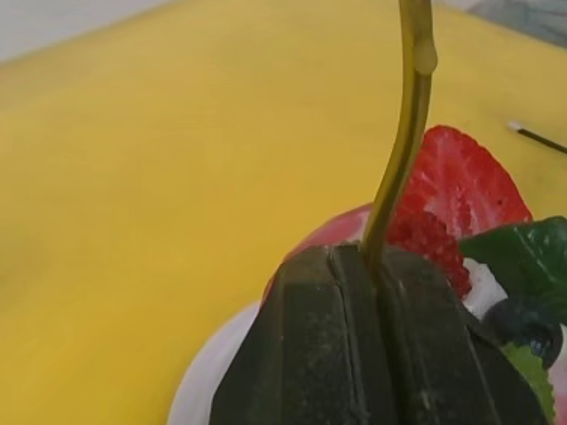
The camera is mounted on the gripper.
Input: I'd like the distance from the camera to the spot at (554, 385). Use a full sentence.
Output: The spot at (554, 385) appears at a camera distance of 4.5 in.
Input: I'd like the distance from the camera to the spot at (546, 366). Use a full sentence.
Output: The spot at (546, 366) appears at a camera distance of 4.4 in.
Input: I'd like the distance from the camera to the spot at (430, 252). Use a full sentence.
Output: The spot at (430, 252) appears at a camera distance of 4.8 in.
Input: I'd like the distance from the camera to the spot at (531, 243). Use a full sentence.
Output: The spot at (531, 243) appears at a camera distance of 4.6 in.
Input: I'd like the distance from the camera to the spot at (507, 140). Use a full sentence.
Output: The spot at (507, 140) appears at a camera distance of 12.1 in.
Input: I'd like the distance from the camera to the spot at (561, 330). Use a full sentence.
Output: The spot at (561, 330) appears at a camera distance of 4.5 in.
